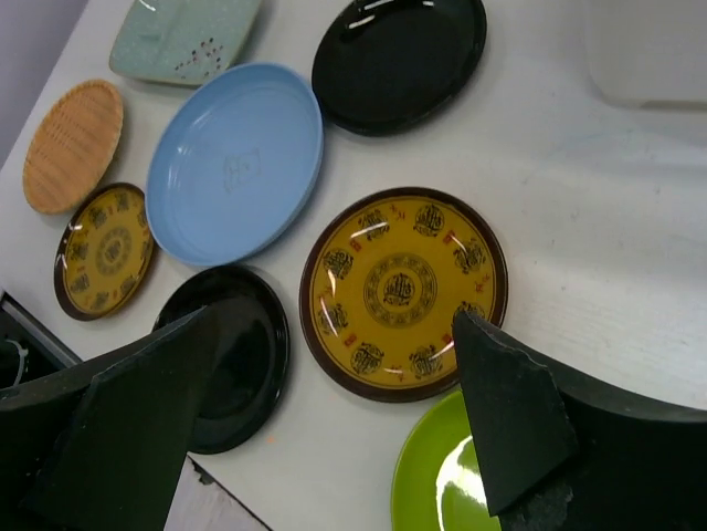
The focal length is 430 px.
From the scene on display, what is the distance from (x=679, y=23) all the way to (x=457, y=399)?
25.4 centimetres

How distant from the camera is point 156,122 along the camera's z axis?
1.619ft

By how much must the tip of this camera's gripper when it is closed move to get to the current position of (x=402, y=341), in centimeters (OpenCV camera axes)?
(4.0, 3.1, 15.1)

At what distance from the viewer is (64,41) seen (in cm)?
67.0

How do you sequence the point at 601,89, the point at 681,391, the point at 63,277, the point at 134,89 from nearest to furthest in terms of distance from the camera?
the point at 681,391 → the point at 601,89 → the point at 63,277 → the point at 134,89

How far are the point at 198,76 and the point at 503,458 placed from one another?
1.623ft

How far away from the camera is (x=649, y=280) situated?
9.82 inches

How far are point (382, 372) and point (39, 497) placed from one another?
0.244m

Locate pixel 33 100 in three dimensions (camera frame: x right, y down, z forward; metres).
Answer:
(-0.497, -0.267, 0.664)

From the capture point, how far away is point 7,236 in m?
0.578

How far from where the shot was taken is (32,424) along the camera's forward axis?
6.4 cm

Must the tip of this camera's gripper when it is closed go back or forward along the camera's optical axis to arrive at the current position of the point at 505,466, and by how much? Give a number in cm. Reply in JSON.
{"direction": "back", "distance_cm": 4.7}

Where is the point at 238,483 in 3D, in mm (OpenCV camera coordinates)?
(-90, 164, 333)

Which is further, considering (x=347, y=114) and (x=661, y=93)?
(x=347, y=114)

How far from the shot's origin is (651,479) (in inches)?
2.21

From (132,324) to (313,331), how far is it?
0.715 ft

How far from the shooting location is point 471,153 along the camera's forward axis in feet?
1.040

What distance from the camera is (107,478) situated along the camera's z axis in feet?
0.275

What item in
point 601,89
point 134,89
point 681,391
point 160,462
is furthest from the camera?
point 134,89

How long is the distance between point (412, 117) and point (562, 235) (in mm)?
139

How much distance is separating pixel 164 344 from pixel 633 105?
12.19 inches

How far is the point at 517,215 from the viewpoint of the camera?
292 millimetres

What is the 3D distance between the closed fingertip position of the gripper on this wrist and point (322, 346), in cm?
17.3

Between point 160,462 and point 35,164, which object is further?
point 35,164

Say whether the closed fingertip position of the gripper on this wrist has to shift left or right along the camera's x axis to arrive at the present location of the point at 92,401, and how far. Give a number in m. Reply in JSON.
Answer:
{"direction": "left", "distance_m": 0.042}

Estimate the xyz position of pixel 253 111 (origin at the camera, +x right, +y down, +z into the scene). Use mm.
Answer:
(-98, -157, 422)

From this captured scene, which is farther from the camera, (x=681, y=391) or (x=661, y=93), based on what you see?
(x=661, y=93)
